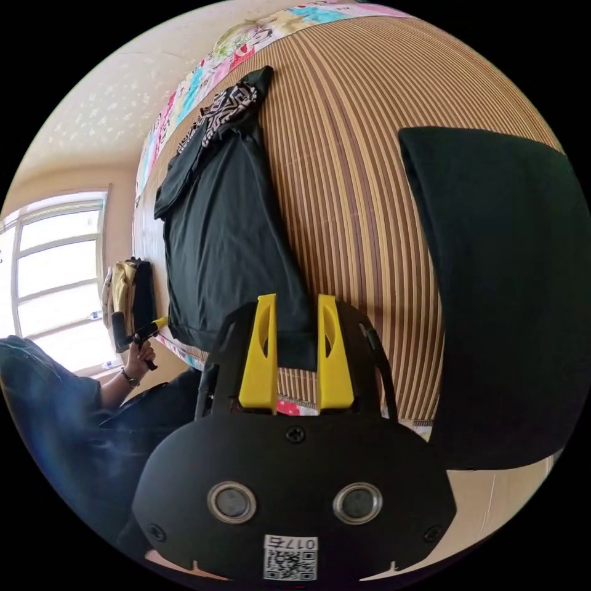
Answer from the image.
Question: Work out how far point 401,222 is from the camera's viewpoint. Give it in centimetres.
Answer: 12.2 cm

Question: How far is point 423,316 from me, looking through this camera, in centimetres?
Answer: 12.6 cm

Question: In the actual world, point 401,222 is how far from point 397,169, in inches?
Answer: 2.0 in

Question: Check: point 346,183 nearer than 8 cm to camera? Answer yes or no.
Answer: no

